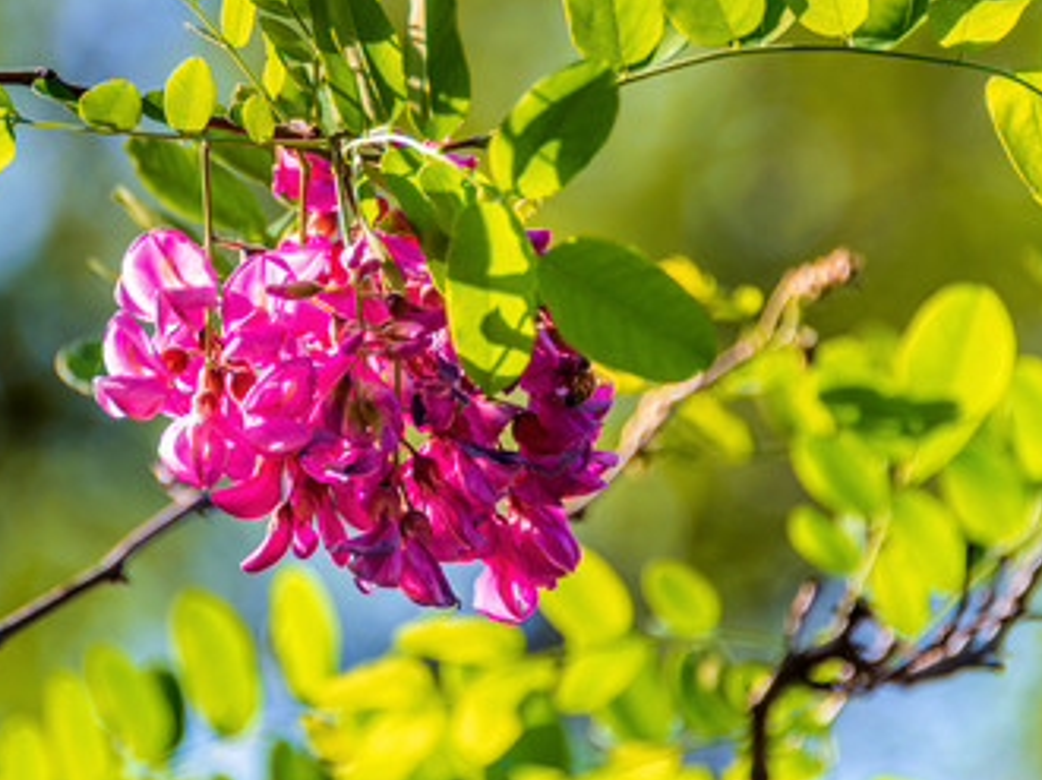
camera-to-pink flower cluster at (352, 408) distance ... 19.3 inches.
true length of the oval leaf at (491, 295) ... 1.3 inches.
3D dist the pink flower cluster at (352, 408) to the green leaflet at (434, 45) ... 3.0 inches.
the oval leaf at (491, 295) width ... 0.6 inches.
